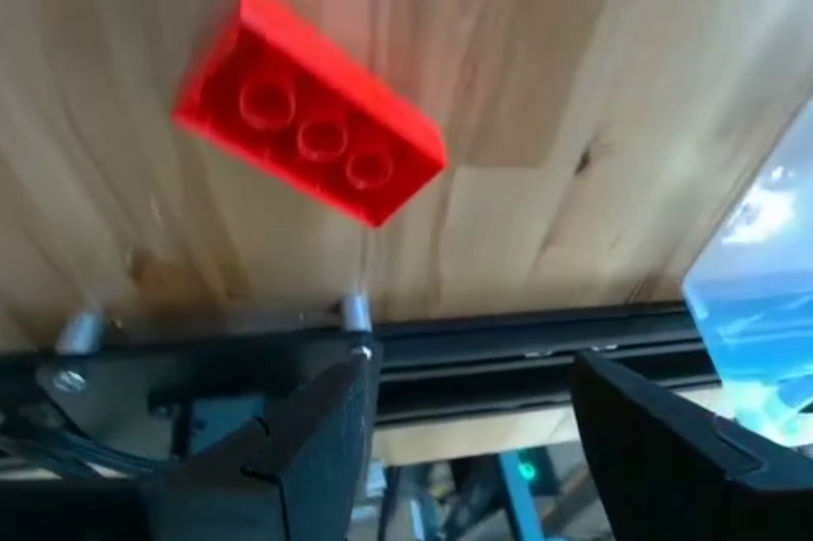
how to center the jaws on the red block at column 309, row 114? left or right, up or down, how much
[centimetres] Use a full sentence. The horizontal and vertical correction to target the red block at column 309, row 114 is 3.9 centimetres to the left and 5.1 centimetres up.
The red block at column 309, row 114 — how far ahead of the fingertips along the approach axis? [centimetres] Use a full sentence. The remaining forward travel before the fingers are even with the red block at column 309, row 114 is 3.5 centimetres.
